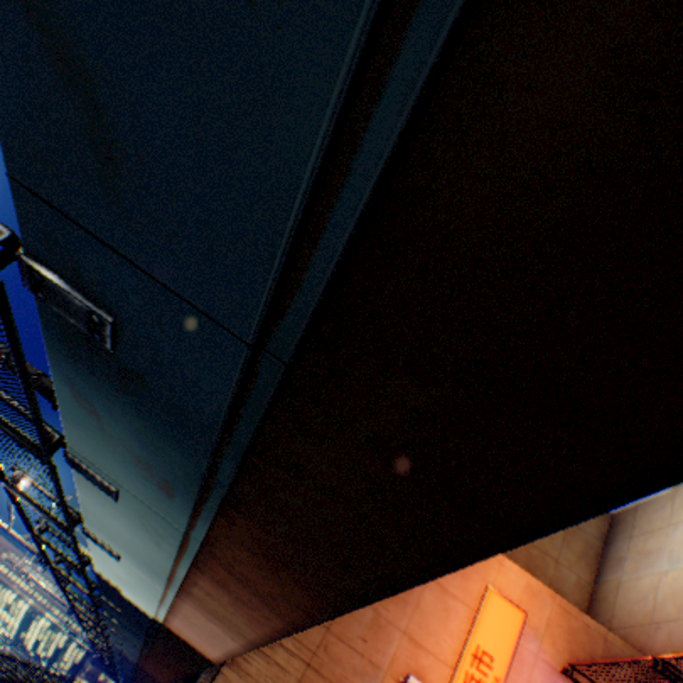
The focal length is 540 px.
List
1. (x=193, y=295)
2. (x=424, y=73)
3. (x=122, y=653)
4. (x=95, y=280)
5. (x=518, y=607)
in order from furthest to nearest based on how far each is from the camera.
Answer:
(x=122, y=653), (x=518, y=607), (x=95, y=280), (x=193, y=295), (x=424, y=73)

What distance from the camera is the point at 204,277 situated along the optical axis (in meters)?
1.95

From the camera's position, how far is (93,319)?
2.52 meters

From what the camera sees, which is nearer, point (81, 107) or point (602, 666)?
point (81, 107)

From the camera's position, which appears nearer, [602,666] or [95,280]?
[95,280]

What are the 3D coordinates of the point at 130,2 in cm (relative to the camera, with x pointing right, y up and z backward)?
(-54, 85, -139)

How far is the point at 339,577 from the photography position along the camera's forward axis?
324cm

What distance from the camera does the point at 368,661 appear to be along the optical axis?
37.0ft

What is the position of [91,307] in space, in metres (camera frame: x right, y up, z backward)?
(-1.19, 0.16, -2.46)

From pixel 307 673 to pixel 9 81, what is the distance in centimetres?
1189

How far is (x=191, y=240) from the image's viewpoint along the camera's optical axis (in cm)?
185

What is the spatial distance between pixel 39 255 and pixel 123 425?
1.30m

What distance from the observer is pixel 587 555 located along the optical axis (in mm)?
18343

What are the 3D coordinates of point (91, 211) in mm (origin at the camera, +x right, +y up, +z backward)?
(-971, 496, -2026)

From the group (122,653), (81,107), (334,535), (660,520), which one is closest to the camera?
(81,107)

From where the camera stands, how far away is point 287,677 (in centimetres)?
1055

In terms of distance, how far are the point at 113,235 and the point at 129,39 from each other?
782 mm

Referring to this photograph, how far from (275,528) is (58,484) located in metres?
2.85

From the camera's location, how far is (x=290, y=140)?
142 centimetres

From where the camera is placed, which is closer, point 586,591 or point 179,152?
point 179,152

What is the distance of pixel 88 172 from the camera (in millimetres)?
1890

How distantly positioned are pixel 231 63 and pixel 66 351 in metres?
2.26

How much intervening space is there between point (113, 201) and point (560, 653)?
1487 centimetres
